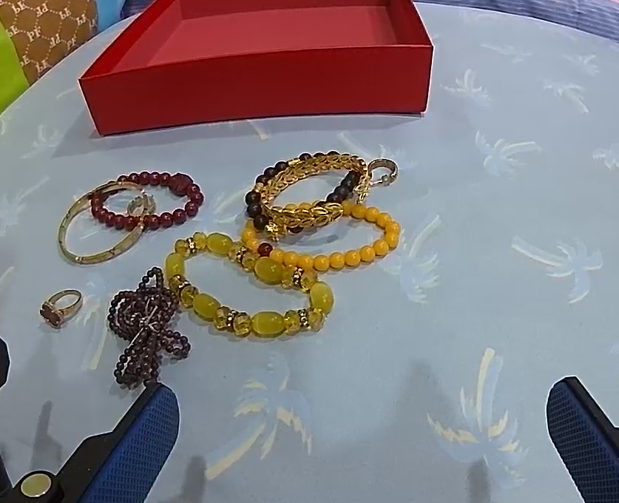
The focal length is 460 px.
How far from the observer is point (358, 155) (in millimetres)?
269

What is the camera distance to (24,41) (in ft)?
1.274

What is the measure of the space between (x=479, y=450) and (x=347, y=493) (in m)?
0.052

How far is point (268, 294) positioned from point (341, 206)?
0.057 m

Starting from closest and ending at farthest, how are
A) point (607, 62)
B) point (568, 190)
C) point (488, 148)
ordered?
point (568, 190)
point (488, 148)
point (607, 62)

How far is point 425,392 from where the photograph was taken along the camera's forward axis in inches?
6.76

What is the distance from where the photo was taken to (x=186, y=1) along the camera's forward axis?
44.7 centimetres

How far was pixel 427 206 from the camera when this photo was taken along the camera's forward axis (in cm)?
23.9

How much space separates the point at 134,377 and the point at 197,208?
10.3 cm

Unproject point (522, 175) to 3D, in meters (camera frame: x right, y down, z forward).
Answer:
(0.126, -0.046, 0.250)

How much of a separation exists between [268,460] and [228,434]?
1.9 cm

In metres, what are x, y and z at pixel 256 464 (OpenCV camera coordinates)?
(-0.022, 0.079, 0.158)

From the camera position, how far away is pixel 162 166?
280 mm

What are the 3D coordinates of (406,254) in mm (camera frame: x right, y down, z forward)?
(47, 1, 219)

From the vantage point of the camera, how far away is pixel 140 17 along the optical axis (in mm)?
355

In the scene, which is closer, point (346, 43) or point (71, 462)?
point (71, 462)

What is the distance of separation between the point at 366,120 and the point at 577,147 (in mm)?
147

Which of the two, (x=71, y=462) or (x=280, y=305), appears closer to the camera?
(x=71, y=462)

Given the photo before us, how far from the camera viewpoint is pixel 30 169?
0.982 feet

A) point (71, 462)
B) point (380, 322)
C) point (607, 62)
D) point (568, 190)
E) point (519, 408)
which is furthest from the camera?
point (607, 62)

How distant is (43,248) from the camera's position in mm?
243

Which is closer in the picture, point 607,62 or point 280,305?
point 280,305

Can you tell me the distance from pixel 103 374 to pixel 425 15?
1.451 feet
